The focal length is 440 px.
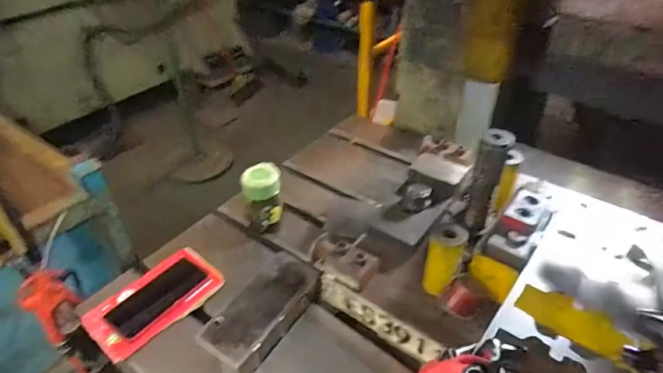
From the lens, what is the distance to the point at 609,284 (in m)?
0.472

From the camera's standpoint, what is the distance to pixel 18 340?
0.973 meters

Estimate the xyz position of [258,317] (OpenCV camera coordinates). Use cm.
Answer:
(-9.2, 16.6, 55.2)

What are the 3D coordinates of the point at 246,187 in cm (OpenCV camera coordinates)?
(-15.3, 0.3, 79.0)

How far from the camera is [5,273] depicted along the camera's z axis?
34.40 inches

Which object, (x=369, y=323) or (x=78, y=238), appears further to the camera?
(x=78, y=238)

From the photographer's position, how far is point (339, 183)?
3.397 feet

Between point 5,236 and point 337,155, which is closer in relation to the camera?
point 5,236

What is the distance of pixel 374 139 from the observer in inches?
44.45

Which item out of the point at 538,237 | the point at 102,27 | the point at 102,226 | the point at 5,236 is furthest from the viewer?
the point at 102,27

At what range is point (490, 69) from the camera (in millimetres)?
376

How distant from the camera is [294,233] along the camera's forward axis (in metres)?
0.872

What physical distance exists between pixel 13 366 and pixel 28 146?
56.4 cm

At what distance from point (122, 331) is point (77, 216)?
0.371 metres

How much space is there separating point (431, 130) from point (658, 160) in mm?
1069

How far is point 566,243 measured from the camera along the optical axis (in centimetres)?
52.3

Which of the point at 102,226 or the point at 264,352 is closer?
the point at 264,352

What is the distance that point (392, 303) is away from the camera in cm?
55.5

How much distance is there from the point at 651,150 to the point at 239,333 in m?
1.735

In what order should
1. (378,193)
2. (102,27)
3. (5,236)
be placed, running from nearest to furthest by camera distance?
(5,236) → (378,193) → (102,27)

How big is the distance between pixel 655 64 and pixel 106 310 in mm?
782

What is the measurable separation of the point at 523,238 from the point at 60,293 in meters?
0.709

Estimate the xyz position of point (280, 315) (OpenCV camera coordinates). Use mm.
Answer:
(-65, 164, 558)
